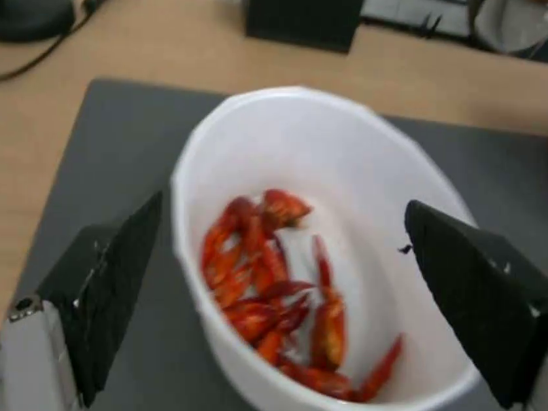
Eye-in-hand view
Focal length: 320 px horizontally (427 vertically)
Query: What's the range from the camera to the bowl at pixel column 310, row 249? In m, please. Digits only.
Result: 0.332
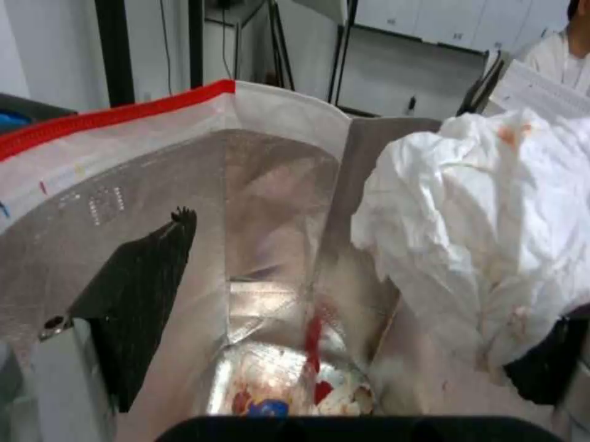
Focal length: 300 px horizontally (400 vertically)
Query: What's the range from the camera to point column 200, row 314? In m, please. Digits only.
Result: 0.318
